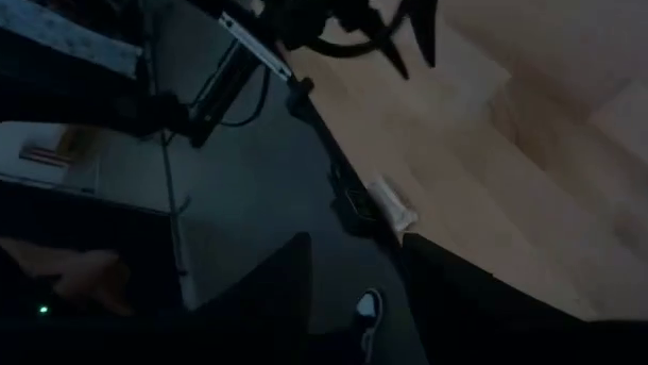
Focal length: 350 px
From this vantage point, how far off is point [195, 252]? About 229.2 cm from the camera.
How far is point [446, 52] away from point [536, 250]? It's about 23.4 cm.
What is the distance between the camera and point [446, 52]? It's roughly 39.3 cm from the lens.
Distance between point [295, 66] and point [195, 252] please Roughly 199.6 cm in a straight line.
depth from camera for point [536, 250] I'd say 28.5 cm.
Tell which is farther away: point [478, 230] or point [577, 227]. Point [478, 230], I'd say.
